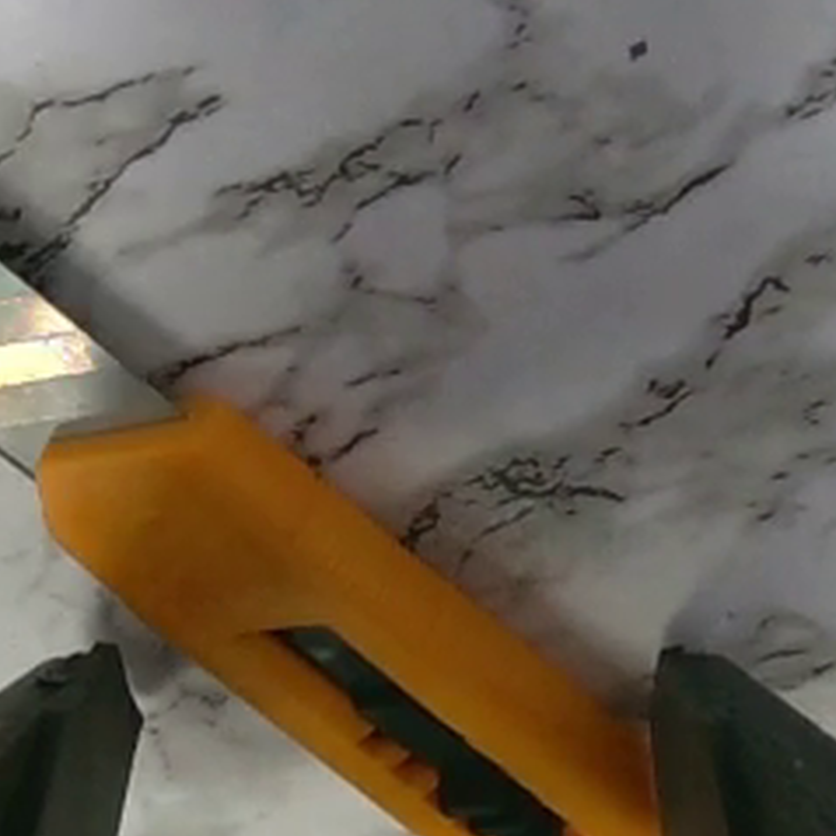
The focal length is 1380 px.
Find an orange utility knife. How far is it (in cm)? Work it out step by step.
Pixel: (204, 526)
Edges: (52, 529), (161, 392)
Size in pixels = √((161 − 52)² + (529 − 392)²) = 175 px
Real size ≈ 1.7 cm
Distance = focal length × real size / size in pixels = 1380 × 1.7 / 175 = 13.4 cm
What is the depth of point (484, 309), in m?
0.124
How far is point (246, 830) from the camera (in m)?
0.173
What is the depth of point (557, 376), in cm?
12.8
